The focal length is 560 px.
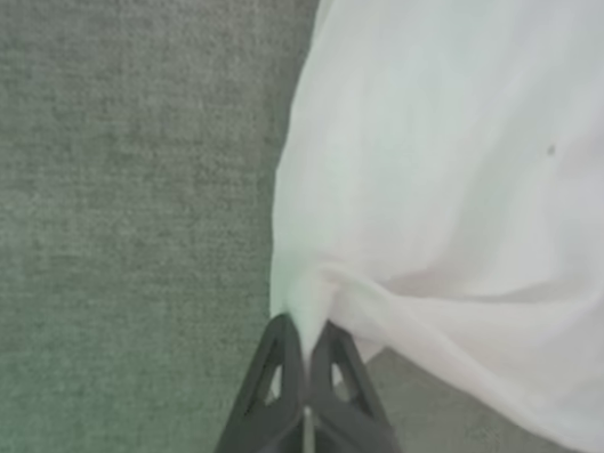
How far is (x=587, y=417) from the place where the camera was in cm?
11.4

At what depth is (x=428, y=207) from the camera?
0.098 metres

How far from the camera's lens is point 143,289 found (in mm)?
96

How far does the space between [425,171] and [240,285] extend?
0.038 metres

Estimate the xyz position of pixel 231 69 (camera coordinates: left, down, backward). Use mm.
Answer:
(12, -26, -92)

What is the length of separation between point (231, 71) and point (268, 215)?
25 mm

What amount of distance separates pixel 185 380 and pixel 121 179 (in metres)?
0.038

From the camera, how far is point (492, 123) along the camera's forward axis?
9.8cm

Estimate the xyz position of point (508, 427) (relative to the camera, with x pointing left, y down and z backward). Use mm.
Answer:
(-48, 47, -128)

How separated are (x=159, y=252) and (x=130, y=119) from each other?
0.074ft

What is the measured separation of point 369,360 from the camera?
0.340ft

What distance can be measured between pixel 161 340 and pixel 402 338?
0.043m

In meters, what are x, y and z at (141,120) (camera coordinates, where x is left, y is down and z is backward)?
(0.026, -0.017, -0.090)

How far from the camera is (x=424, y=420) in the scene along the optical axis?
12.2 centimetres

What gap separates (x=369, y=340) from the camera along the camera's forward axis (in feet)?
0.323

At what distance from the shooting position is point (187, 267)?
0.097 metres

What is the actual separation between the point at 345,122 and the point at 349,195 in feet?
0.040

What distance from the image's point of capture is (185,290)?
9.7 cm
